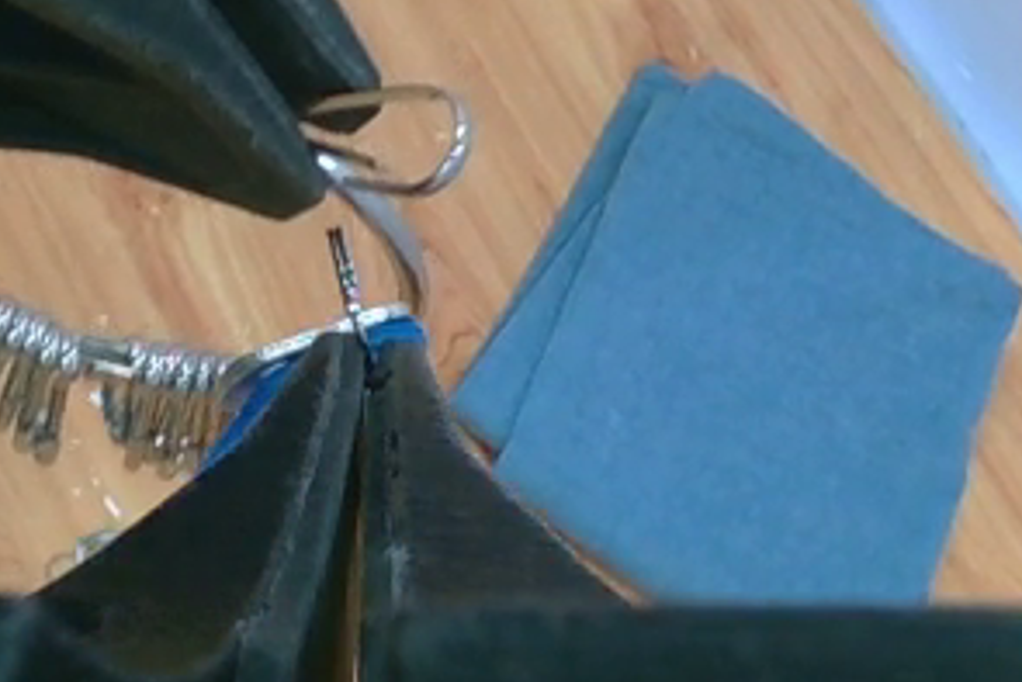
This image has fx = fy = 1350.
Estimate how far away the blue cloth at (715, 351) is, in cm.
58.5
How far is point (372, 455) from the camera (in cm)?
10.8
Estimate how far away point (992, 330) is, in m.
0.62
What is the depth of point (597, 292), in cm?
56.5
